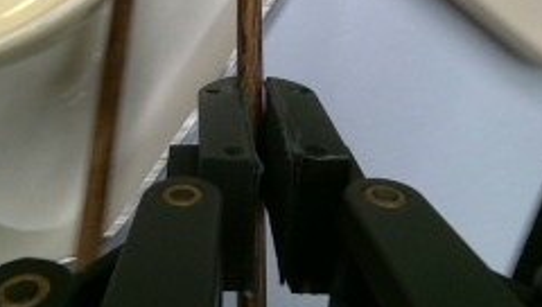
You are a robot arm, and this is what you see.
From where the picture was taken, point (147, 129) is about 14.1 centimetres away.
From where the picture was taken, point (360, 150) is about 16.9 centimetres away.
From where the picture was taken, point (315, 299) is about 16.1 centimetres away.
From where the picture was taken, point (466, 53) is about 18.7 centimetres away.
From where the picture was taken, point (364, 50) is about 17.2 centimetres away.
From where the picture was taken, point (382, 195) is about 8.0 centimetres away.
